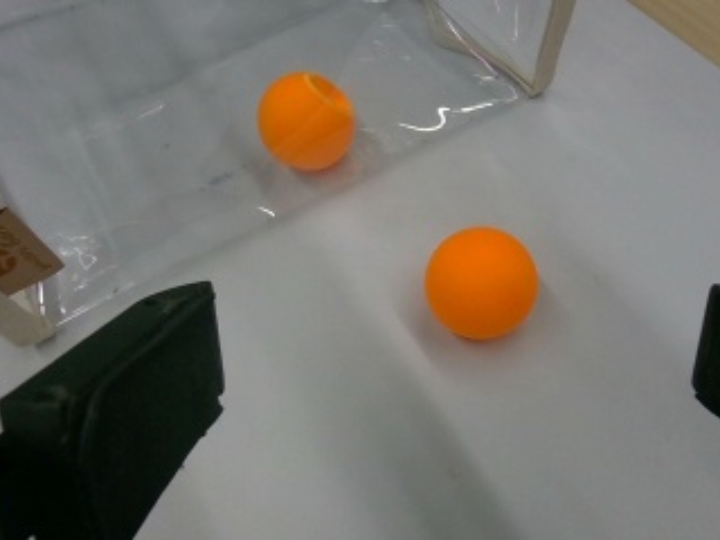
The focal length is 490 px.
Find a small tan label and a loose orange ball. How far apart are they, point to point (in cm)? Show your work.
Small tan label: at (1, 257), depth ≈ 14.6 cm
Loose orange ball: at (482, 282), depth ≈ 16.2 cm
Gap in the image plane ≈ 14.7 cm
Depth gap = 16.2 − 14.6 = 1.6 cm
Distance = √(gap in the image plane² + depth gap²) = √(14.7² + 1.6²) = 14.8 cm
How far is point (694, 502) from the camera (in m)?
0.161
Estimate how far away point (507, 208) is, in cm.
21.5
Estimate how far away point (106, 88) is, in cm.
24.5
